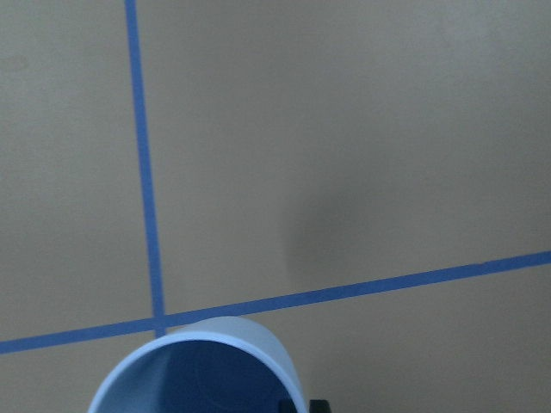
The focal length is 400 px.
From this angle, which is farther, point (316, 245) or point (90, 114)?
point (90, 114)

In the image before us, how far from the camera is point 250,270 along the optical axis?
331 millimetres

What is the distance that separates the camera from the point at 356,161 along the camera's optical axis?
340 millimetres

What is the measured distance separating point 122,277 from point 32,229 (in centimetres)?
9.0

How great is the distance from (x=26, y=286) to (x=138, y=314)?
0.325ft

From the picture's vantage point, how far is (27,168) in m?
0.35

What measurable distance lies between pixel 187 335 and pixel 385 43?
30.4 cm

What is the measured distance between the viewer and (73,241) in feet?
1.11

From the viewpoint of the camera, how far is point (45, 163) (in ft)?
1.15

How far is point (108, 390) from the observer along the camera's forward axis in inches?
6.19

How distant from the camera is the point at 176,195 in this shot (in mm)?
342

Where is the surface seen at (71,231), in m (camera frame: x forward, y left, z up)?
(0.340, 0.174, -0.020)

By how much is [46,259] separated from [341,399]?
0.27 meters

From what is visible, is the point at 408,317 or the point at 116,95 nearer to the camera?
the point at 408,317

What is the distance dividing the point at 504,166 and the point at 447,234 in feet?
0.25

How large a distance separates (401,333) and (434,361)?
0.03 metres

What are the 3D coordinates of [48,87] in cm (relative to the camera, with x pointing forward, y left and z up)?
(35.9, 20.4, 10.9)

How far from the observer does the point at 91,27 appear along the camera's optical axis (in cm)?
36.4

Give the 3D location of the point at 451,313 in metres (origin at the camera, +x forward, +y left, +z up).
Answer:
(0.320, -0.140, -0.084)

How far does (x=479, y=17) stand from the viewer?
0.35 m
